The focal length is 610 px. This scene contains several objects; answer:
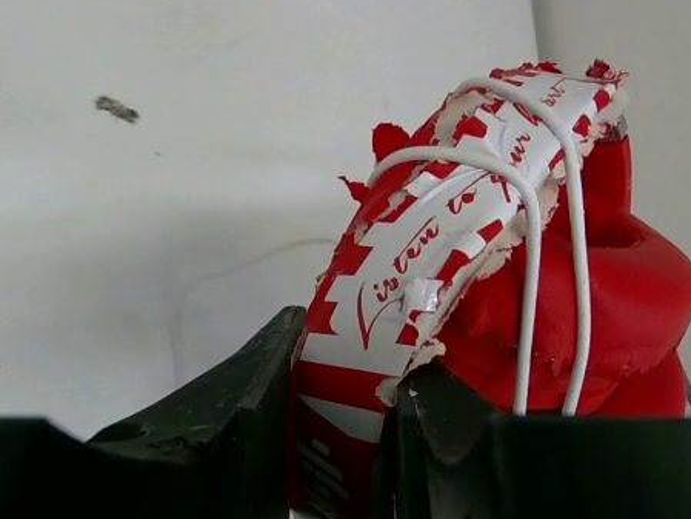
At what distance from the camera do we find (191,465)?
0.064 meters

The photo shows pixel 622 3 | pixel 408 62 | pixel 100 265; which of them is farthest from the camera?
pixel 622 3

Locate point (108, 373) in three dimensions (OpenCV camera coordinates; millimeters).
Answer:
(-157, 76, 408)

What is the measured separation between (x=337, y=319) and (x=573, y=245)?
56 millimetres

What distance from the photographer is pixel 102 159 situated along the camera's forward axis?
412 mm

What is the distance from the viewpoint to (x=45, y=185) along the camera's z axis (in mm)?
388

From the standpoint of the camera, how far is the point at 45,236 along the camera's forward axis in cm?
38.7

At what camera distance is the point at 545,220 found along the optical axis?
124 millimetres

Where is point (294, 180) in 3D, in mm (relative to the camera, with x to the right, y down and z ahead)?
(-42, -66, 513)

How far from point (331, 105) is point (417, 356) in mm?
466

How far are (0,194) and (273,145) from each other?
0.205 meters

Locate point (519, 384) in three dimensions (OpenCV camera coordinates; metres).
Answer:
(0.037, 0.026, 0.127)

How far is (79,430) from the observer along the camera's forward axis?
0.394 meters

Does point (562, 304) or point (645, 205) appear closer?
point (562, 304)

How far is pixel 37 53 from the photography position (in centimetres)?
38.9

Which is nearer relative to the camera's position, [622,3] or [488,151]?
[488,151]

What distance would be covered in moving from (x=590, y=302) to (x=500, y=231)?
0.033 metres

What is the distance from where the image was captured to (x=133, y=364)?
1.373 ft

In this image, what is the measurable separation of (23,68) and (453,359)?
368mm

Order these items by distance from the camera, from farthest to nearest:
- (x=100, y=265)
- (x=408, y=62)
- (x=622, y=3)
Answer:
(x=622, y=3) > (x=408, y=62) > (x=100, y=265)

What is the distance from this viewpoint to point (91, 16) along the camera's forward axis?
1.352 feet

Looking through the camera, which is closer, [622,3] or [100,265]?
[100,265]

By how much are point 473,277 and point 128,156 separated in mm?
365
